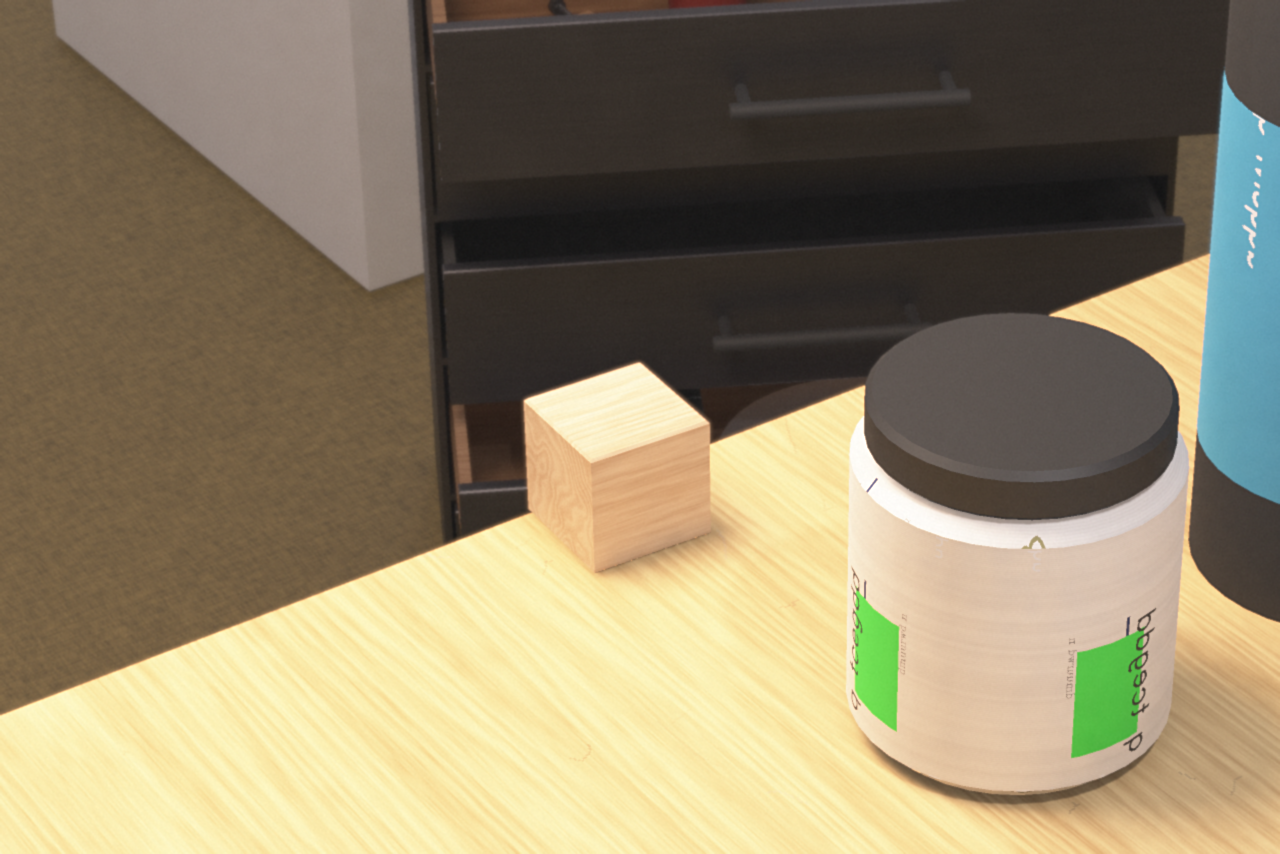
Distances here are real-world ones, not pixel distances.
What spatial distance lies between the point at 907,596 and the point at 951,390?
5.5 centimetres

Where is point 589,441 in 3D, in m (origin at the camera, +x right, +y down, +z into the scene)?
(-0.015, 0.004, 1.016)

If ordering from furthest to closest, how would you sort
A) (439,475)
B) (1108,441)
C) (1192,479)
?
(439,475), (1192,479), (1108,441)

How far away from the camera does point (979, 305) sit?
7.850ft

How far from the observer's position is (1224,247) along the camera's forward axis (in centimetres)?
96.6

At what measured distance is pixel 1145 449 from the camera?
0.892 metres

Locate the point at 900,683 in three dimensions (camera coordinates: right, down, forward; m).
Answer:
(0.069, 0.068, 0.928)

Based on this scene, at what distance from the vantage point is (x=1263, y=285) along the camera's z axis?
3.128ft

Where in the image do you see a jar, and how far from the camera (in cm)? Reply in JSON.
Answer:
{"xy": [1015, 552], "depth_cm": 88.9}

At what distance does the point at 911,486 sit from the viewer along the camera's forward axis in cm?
89.8

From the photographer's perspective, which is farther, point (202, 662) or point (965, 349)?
point (202, 662)

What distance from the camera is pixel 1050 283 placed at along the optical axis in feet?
7.838

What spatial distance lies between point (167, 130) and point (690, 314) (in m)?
1.022

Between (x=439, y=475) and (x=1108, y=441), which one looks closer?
(x=1108, y=441)

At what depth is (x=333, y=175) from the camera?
9.769ft

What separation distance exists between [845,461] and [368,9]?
183.8cm

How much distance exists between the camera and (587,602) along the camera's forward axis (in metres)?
1.018

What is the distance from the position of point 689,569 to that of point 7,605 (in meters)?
1.659
